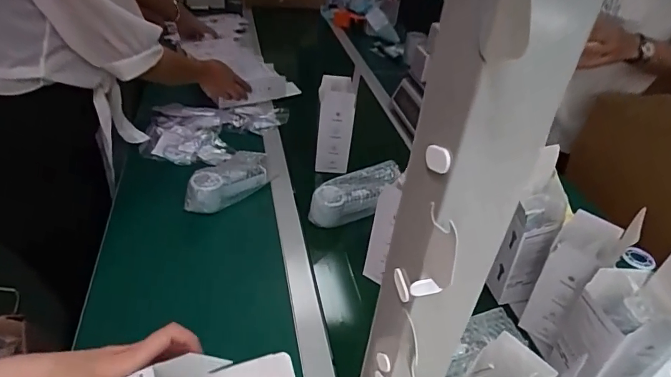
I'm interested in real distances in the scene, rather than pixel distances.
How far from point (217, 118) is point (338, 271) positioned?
0.47m

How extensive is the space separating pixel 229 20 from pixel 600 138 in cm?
131.2

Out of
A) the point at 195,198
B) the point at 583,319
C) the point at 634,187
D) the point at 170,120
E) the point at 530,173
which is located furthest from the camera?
the point at 634,187

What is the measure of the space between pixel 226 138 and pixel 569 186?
3.305ft

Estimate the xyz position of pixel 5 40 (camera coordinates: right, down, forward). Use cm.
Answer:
(-49.6, -22.3, 67.4)

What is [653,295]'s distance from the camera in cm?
50.2

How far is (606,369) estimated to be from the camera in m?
0.52

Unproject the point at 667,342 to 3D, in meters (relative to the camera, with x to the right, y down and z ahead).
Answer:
(0.363, 0.169, 0.490)

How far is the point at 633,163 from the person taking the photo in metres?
1.26

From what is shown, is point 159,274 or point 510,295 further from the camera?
point 159,274

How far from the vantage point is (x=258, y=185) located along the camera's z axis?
88.6cm

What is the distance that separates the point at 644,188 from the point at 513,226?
0.91 m

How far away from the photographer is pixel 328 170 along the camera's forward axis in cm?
97.4

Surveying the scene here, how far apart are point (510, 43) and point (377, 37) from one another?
1.62 metres

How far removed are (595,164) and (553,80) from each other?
130.1 cm

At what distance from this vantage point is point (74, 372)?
0.36m

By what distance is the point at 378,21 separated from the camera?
5.418 feet

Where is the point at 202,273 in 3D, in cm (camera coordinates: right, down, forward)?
(-25.3, 16.2, 85.0)

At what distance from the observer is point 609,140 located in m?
1.22

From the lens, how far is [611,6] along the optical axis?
3.143ft

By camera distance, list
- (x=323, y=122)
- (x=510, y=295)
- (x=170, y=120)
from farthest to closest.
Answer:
(x=170, y=120), (x=323, y=122), (x=510, y=295)

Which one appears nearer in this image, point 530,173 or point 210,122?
point 530,173

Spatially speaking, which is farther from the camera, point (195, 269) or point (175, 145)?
point (175, 145)
